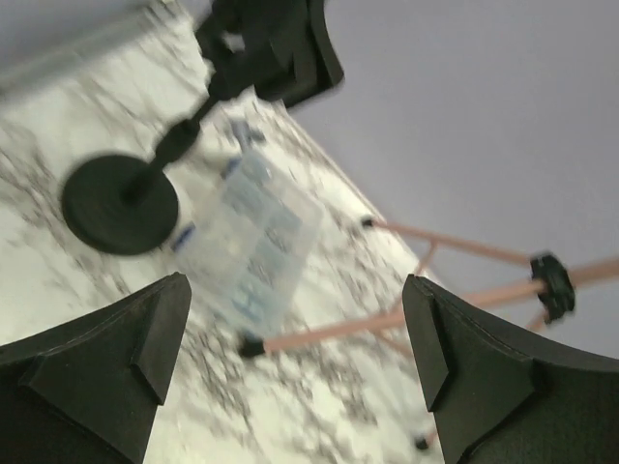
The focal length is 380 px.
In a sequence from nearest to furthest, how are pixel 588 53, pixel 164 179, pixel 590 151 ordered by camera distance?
1. pixel 164 179
2. pixel 588 53
3. pixel 590 151

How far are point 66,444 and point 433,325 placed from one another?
3.86 inches

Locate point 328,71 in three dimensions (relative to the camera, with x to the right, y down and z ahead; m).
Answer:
(0.008, -0.086, 0.196)

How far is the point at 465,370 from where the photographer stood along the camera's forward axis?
9.3 cm

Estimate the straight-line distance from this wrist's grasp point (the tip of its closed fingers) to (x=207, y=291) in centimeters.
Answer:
24.2

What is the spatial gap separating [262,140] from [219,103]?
306mm

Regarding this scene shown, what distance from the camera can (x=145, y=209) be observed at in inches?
14.80

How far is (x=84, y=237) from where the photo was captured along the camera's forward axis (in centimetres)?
33.9

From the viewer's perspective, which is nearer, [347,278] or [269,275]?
[269,275]

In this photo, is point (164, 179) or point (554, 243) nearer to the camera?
point (164, 179)

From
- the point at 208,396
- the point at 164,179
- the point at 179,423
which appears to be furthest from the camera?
the point at 164,179

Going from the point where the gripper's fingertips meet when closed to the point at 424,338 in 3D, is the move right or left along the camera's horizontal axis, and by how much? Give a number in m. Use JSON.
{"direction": "right", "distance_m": 0.044}

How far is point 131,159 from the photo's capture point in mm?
385

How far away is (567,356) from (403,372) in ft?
1.829

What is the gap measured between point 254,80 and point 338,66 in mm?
46

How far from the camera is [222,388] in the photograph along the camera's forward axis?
1.262 ft

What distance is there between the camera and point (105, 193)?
35.5cm

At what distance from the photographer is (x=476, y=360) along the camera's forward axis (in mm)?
88

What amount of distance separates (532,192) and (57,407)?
66.0 cm

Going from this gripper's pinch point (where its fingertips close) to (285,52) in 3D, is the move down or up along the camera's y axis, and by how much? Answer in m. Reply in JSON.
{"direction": "up", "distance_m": 0.107}

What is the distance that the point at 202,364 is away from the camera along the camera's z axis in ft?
1.243

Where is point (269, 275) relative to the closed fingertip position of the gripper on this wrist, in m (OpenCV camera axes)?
(-0.042, 0.025, 0.279)

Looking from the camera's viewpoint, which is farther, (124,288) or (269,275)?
(269,275)

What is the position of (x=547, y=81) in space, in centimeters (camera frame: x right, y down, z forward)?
(30.4, -20.1, 48.5)

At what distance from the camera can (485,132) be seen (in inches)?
21.81

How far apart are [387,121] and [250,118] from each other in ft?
0.686

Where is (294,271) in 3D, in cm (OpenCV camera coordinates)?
(-2.2, 4.2, 46.0)
